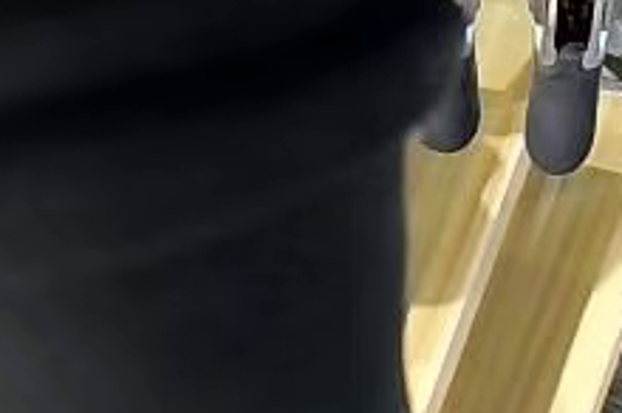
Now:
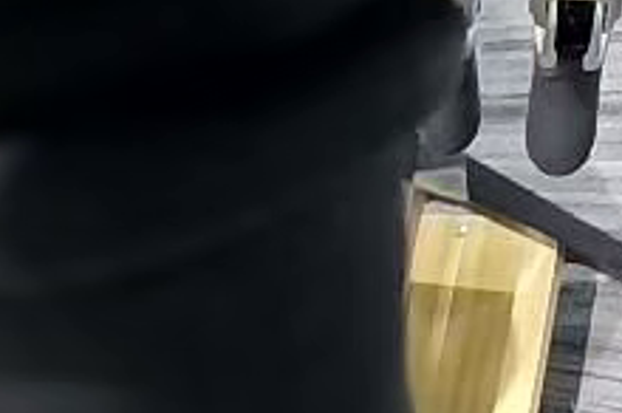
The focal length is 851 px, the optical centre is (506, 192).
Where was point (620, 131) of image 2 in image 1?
out of view
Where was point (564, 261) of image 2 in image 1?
out of view
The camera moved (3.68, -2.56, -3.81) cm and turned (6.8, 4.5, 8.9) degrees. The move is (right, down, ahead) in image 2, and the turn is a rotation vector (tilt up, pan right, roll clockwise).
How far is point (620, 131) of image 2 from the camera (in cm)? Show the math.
Same point in image 1: out of view, so can't triangulate
Estimated depth ≈ 72.6 cm
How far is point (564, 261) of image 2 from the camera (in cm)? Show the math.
Same point in image 1: out of view, so can't triangulate
Estimated depth ≈ 63.6 cm
